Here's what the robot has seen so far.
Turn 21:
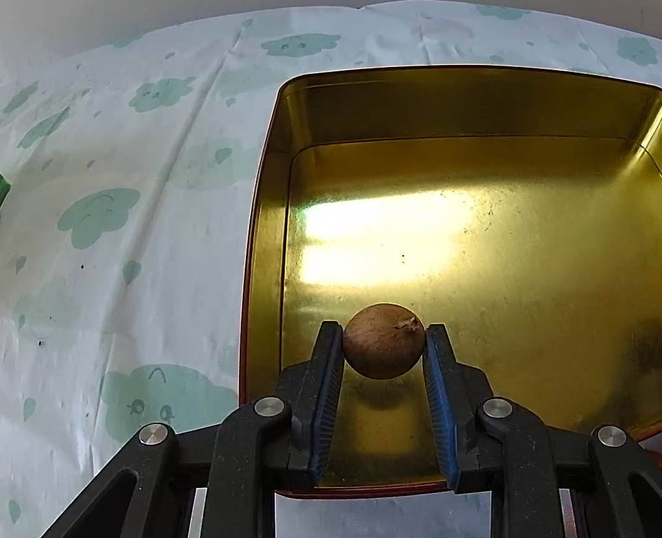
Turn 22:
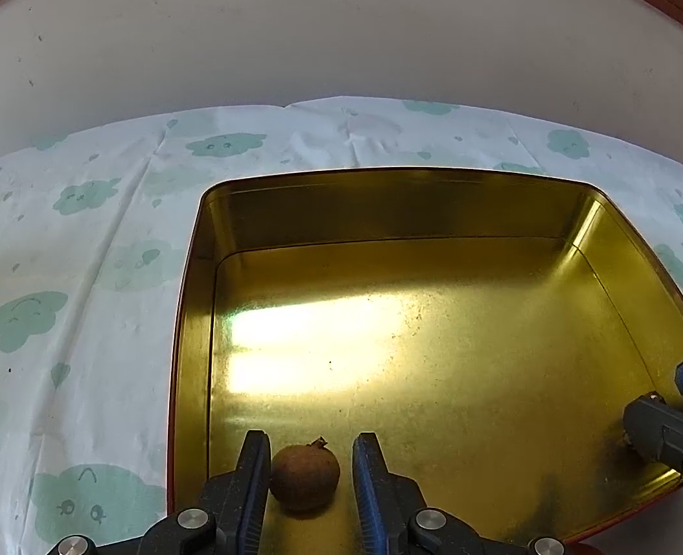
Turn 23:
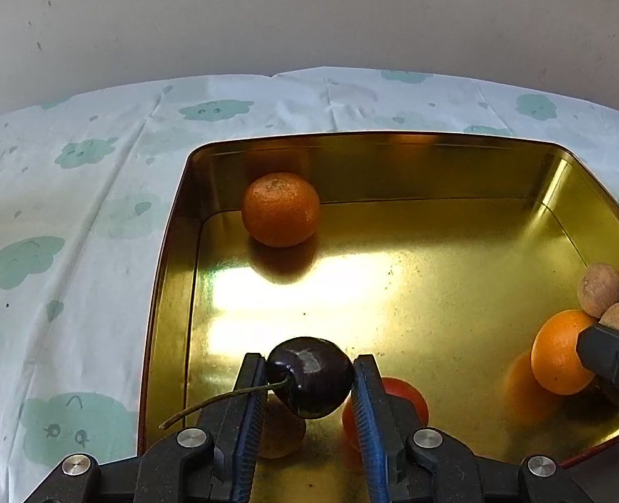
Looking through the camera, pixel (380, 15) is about 44.5 centimeters away.
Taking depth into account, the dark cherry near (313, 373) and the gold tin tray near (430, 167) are 16.0 centimeters apart.
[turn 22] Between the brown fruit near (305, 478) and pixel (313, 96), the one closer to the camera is the brown fruit near (305, 478).
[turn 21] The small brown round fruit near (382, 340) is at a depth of 10.6 centimeters.
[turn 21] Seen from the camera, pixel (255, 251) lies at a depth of 12.8 centimeters.
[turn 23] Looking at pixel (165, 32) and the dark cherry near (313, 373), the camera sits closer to the dark cherry near (313, 373).
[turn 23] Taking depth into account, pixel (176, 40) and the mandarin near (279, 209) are 42.1 centimeters apart.
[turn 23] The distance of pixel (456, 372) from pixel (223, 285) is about 12.1 centimeters.
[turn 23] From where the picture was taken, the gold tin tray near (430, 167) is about 22.1 centimeters away.
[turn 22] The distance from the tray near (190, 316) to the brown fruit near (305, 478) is 7.3 centimeters.
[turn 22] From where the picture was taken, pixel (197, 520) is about 6.5 centimeters away.
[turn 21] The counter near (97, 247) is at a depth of 19.7 centimeters.
